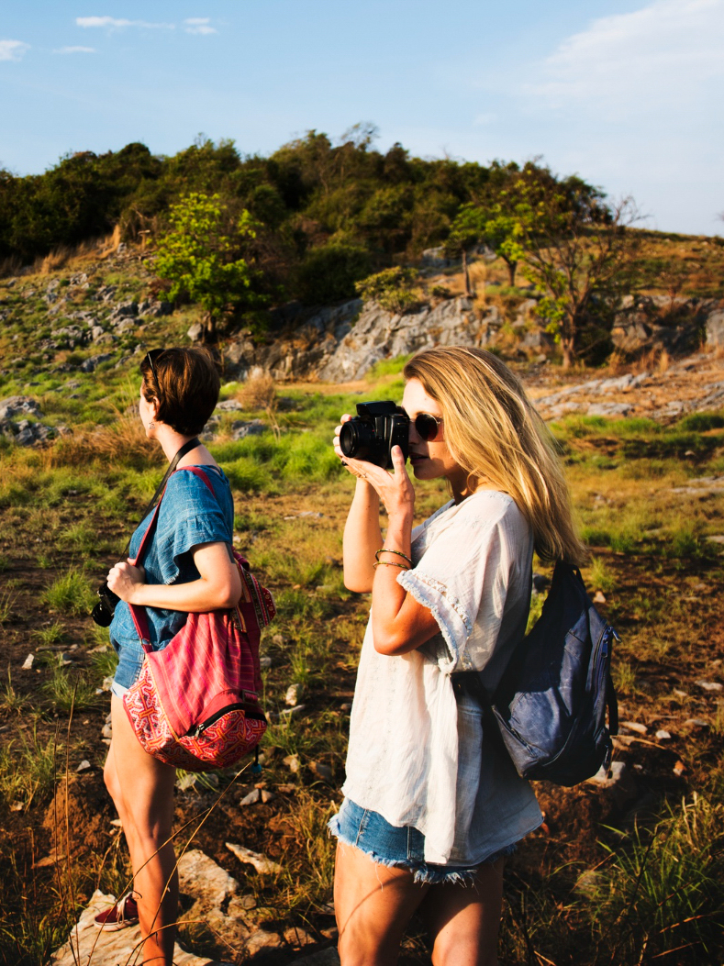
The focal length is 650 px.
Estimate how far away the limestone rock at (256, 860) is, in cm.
240.8
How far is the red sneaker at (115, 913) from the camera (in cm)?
202.9
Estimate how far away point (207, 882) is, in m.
2.295
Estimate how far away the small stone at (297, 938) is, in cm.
208.2
